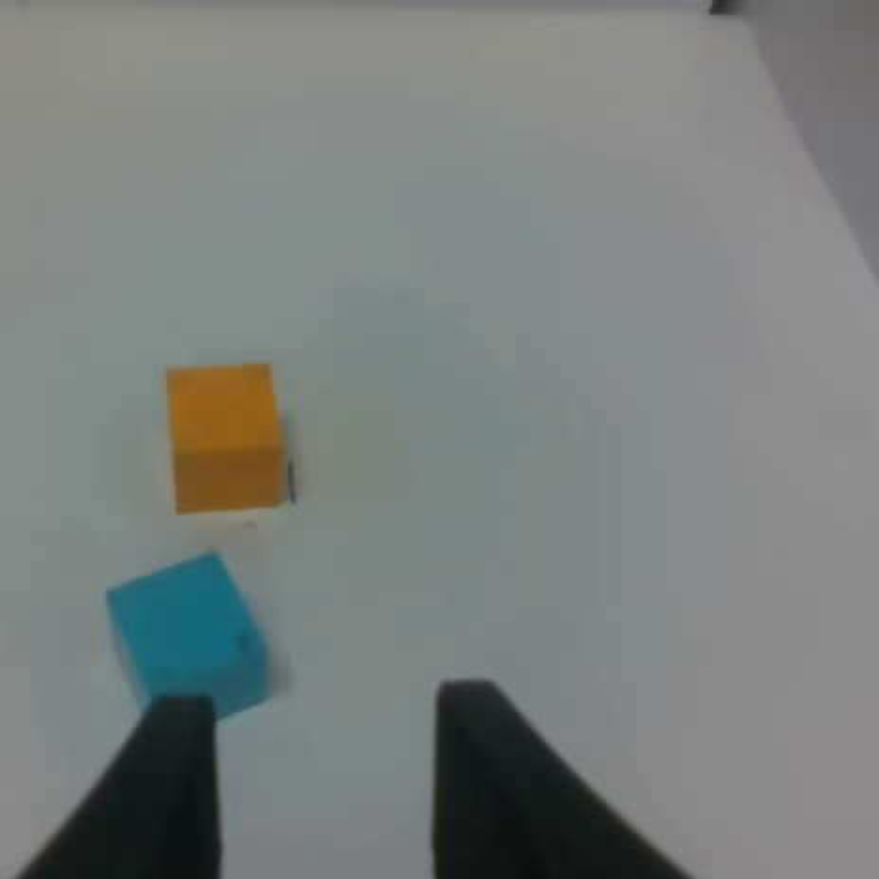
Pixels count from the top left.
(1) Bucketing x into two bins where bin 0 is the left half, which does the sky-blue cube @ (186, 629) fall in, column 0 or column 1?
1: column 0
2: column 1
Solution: 1: column 0
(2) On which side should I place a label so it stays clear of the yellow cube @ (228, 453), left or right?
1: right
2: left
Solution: 1: right
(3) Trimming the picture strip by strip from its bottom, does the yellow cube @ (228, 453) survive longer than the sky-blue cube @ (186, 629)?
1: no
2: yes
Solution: 2: yes
